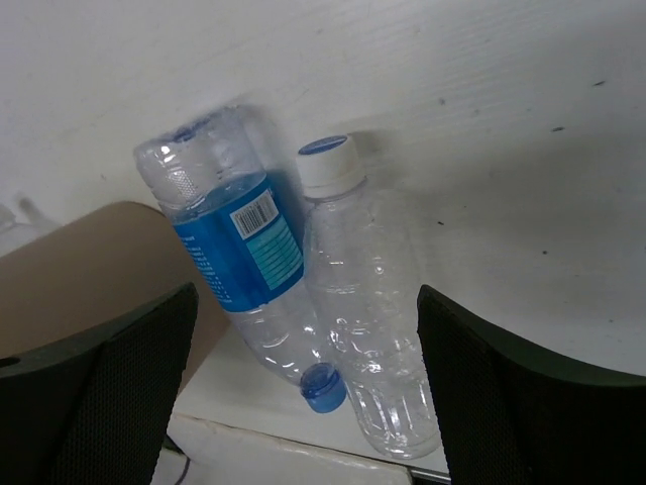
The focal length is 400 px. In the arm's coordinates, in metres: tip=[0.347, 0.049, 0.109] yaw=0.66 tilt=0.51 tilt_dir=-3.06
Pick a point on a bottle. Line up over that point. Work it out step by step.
Bottle: pixel (359, 265)
Spot straight below the gripper: (389, 182)
Offset right in the image ≈ -0.001 m
Offset up in the image ≈ -0.032 m
Image right, in the arm's axes = (cos(yaw), sin(yaw)) = (cos(0.66), sin(0.66)) = (0.790, 0.613)
Image up, in the arm's axes = (-sin(yaw), cos(yaw)) = (-0.613, 0.790)
Move = offset right × image right + offset up × image up = -0.001 × (0.790, 0.613) + (-0.032) × (-0.613, 0.790) = (0.019, -0.026) m
Target = tip + move = (0.347, 0.049) + (0.019, -0.026) = (0.366, 0.023) m
Length of the move = √(0.019² + (-0.026)²) = 0.032 m
Lined up before the move (within 0.02 m)? 0.032 ≥ 0.02, so no
